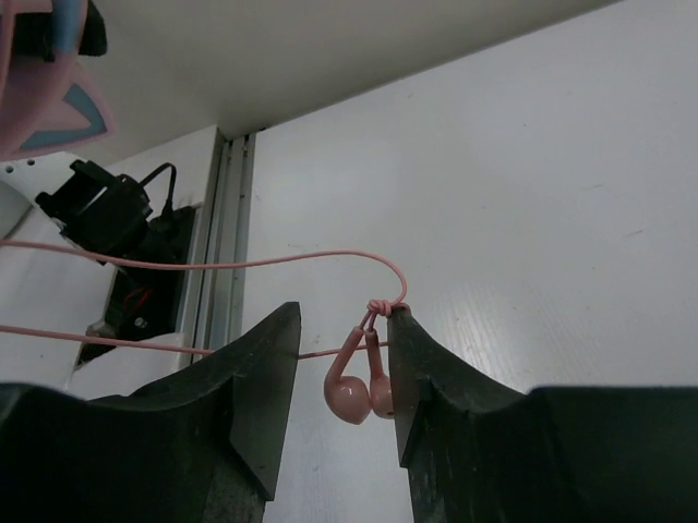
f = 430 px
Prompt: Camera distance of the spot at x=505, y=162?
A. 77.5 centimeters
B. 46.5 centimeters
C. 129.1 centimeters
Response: B. 46.5 centimeters

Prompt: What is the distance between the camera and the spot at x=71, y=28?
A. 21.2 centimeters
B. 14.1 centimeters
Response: B. 14.1 centimeters

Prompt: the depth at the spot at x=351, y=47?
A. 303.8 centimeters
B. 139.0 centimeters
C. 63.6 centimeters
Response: C. 63.6 centimeters

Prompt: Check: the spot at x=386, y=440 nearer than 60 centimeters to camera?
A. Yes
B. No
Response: A. Yes

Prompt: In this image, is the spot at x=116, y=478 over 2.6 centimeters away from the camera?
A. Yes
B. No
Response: A. Yes

